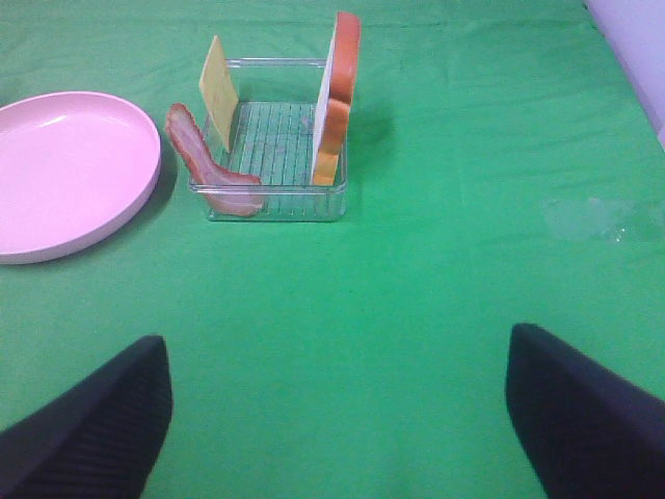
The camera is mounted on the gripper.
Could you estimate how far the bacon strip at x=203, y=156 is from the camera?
17.6 inches.
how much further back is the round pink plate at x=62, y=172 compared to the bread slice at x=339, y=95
2.9 inches.
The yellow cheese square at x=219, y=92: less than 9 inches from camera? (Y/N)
N.
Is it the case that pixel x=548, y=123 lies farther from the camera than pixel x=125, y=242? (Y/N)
Y.
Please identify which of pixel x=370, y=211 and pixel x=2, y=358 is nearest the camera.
Pixel x=2, y=358.
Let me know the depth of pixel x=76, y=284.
16.5 inches.
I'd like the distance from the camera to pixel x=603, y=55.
24.8 inches.
